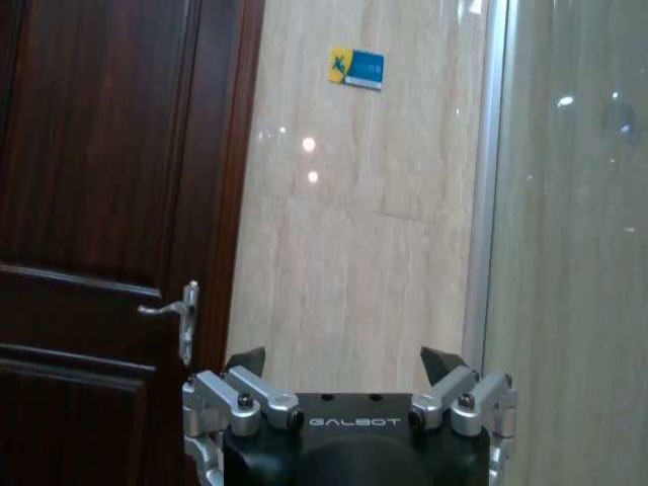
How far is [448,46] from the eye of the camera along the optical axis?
2.436 feet

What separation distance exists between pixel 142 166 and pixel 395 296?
25.67 inches

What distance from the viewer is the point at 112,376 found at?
774mm

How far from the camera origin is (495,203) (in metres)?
0.690

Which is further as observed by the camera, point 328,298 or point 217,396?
point 328,298

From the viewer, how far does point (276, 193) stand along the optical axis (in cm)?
71.1

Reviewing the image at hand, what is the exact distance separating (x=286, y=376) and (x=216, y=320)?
0.555 feet

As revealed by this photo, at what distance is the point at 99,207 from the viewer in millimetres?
795

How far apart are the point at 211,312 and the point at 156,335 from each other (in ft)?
0.687

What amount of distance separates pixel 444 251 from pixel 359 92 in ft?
1.063

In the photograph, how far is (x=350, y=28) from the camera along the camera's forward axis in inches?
29.00

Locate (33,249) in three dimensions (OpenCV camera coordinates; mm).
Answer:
(-712, 0, 787)

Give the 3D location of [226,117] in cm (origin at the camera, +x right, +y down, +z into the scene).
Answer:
(-21.8, -21.3, 70.5)

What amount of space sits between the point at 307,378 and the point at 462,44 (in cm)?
66.0

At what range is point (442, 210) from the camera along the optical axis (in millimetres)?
721

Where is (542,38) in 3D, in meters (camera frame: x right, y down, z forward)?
(0.469, -0.345, 0.709)

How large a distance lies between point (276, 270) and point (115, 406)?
470 mm

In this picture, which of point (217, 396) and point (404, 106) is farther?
point (404, 106)

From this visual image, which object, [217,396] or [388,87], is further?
[388,87]

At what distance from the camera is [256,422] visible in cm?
13.5

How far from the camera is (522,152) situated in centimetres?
70.4
